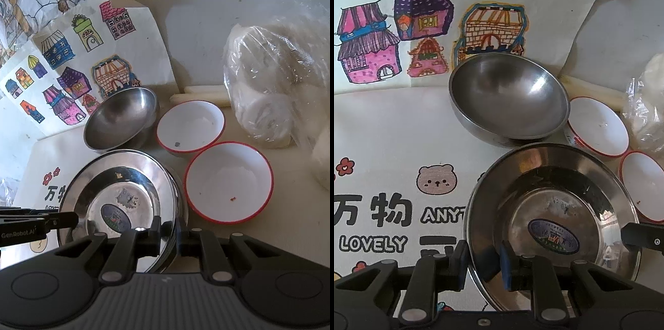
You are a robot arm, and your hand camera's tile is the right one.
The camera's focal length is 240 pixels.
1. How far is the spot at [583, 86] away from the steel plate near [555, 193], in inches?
Approximately 7.5 in.
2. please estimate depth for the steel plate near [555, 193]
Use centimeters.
Approximately 20.0 cm.
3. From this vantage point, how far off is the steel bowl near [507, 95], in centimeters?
Approximately 25.4 cm.
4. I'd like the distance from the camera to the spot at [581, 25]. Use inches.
Approximately 9.4 in.
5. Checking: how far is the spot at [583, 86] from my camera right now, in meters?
Approximately 0.310 m.
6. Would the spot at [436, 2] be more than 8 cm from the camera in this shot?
Yep.
